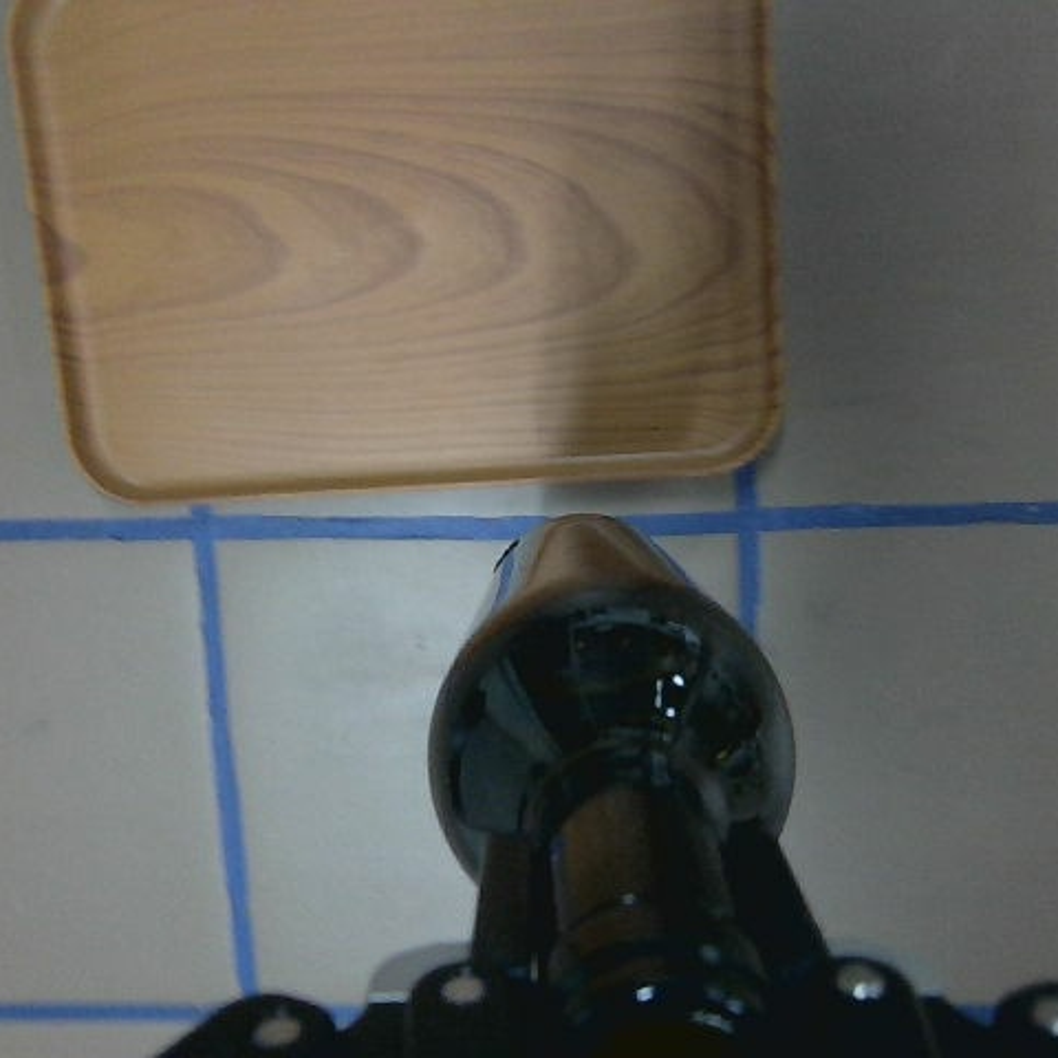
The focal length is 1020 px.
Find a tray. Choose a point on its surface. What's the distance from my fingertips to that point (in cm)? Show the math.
Where the fingertips would meet: at (629, 898), depth ≈ 16.0 cm
Tray: at (371, 243), depth ≈ 43.5 cm
Ahead = object depth - fingertip depth = 43.5 - 16.0 = 27.5 cm
Right of the fingertips ≈ -9.0 cm
Down from the fingertips ≈ -18.0 cm
Distance = sqrt(ahead^2 + right^2 + down^2) = sqrt(27.5^2 + (-9.0)^2 + (-18.0)^2) = 34.1 cm
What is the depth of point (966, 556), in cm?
45.1
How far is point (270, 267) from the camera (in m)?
0.438
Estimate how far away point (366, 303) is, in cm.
43.9
